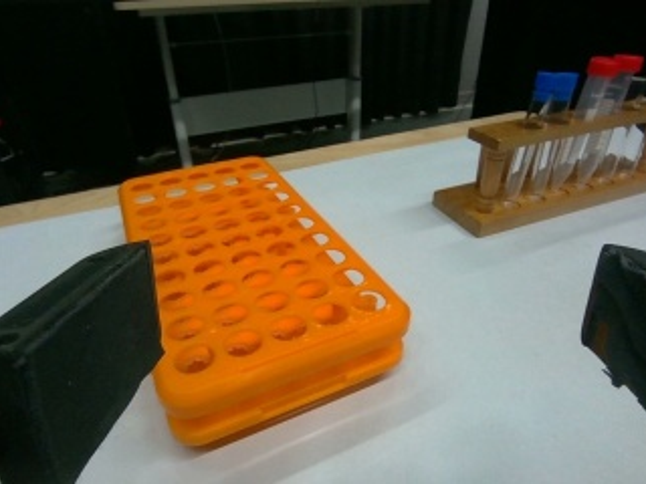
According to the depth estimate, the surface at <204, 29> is 1803 millimetres from the camera.
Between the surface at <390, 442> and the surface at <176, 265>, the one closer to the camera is the surface at <390, 442>.
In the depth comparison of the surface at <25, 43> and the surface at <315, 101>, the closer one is the surface at <25, 43>.
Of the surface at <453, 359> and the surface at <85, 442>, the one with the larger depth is the surface at <453, 359>.
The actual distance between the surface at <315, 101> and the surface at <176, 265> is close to 1767 millimetres.
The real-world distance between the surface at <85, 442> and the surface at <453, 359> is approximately 224 millimetres.
